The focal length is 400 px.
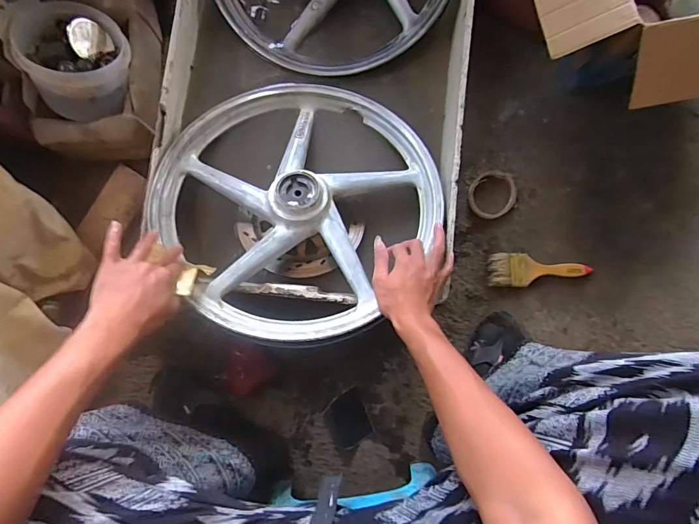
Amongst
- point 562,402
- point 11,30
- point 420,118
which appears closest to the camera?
point 562,402

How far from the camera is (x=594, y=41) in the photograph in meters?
0.589

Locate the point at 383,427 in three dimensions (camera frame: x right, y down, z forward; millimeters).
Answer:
(61, 295, 703)

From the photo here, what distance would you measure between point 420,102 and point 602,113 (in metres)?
0.326

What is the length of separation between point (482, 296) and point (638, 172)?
14.62 inches

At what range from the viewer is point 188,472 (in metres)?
0.503

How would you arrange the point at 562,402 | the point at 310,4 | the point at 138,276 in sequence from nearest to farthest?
1. the point at 562,402
2. the point at 138,276
3. the point at 310,4

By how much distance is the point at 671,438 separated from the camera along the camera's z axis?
0.280 metres

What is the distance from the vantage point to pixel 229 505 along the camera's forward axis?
436 mm

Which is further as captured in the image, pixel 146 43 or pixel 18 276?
pixel 146 43

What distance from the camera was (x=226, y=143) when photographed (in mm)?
675

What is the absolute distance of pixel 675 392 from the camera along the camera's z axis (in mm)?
303

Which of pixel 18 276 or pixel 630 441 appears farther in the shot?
pixel 18 276

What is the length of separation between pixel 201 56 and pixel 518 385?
0.748m

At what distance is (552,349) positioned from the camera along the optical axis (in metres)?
0.528

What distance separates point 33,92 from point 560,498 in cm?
84.3

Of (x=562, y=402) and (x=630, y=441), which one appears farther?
(x=562, y=402)

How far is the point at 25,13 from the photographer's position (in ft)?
1.880

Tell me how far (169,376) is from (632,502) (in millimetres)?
658

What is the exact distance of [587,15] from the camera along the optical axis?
0.593 meters

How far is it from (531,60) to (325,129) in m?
0.382

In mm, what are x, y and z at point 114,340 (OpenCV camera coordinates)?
(-244, 82, 410)

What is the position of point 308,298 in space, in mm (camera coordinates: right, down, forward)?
(-62, 56, 605)
